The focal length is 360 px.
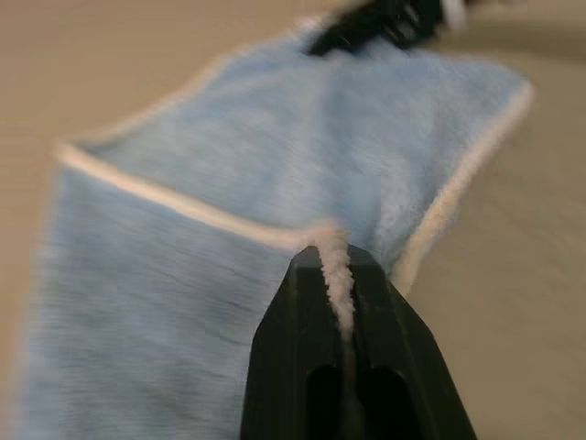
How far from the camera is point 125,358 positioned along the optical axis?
0.11 meters

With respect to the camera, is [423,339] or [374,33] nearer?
[423,339]

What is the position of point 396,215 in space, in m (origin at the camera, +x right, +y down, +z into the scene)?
(0.035, -0.002, 0.124)

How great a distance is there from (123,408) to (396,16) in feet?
0.90

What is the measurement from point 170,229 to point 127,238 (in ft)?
0.06

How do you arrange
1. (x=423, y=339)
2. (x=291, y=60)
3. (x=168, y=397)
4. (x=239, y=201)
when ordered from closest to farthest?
(x=423, y=339), (x=168, y=397), (x=239, y=201), (x=291, y=60)

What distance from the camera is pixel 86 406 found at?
0.10 meters

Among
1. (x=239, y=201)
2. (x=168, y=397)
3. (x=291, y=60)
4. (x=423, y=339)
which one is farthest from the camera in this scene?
(x=291, y=60)

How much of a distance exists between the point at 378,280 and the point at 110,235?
0.12 m

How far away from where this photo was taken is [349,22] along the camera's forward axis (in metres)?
0.26

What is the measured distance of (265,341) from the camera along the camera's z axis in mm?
64

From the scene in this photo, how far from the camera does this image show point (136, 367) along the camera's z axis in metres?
0.11

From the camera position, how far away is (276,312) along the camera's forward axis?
0.225 feet

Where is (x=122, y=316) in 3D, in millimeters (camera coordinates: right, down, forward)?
(-57, 32, 119)

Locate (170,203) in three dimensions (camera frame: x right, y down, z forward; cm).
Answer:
(-5.3, -0.8, 15.6)

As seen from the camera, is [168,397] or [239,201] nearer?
[168,397]

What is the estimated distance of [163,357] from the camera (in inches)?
4.19

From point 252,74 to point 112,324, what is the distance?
0.17m

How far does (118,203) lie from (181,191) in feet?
0.09

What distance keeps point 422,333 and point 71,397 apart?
0.323 feet

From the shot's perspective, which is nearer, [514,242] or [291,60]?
[514,242]

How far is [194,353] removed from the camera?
0.10m

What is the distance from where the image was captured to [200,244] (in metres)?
0.14
